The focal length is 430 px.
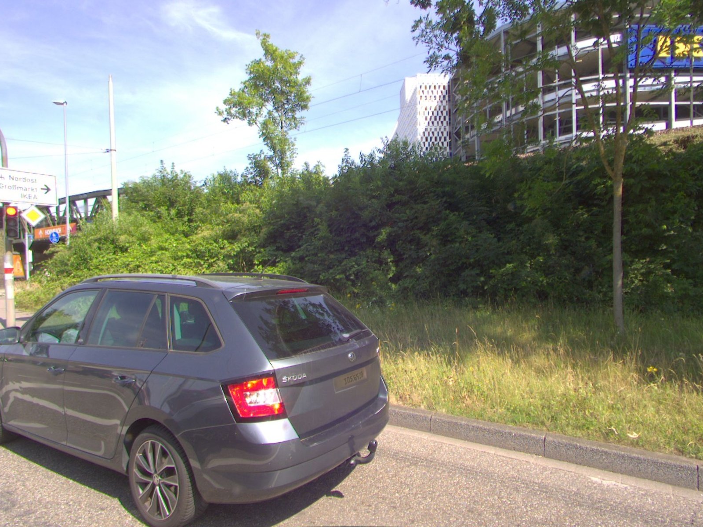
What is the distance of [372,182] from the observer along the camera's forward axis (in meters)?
15.2

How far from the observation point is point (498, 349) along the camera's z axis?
681 cm

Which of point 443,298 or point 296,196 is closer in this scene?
point 443,298

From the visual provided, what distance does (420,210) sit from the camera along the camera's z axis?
11861 mm

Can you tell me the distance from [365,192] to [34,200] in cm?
918

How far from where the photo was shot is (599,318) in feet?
27.5

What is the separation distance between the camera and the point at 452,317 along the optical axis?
28.5 feet

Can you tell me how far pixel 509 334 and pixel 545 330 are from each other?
0.81 m

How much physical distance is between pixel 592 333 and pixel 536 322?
121cm

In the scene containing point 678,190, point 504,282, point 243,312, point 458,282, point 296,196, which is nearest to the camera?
point 243,312

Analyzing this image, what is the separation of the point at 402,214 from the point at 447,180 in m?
1.96

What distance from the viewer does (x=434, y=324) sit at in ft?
27.4

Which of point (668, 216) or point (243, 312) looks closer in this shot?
point (243, 312)

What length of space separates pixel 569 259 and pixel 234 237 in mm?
10070

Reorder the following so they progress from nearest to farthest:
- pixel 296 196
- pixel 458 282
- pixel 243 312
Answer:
1. pixel 243 312
2. pixel 458 282
3. pixel 296 196

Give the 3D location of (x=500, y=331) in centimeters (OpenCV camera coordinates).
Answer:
(272, 119, 786)

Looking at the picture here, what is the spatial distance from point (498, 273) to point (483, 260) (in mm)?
450

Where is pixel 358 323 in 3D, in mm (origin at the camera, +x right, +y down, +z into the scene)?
(51, 429, 3198)

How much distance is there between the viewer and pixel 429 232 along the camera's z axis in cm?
1193

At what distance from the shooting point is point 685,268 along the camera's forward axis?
31.3ft

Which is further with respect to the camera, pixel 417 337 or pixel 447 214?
pixel 447 214

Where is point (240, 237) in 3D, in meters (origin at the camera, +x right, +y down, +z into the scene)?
(-3.63, -0.82, 14.07)

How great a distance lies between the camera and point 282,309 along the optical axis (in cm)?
277
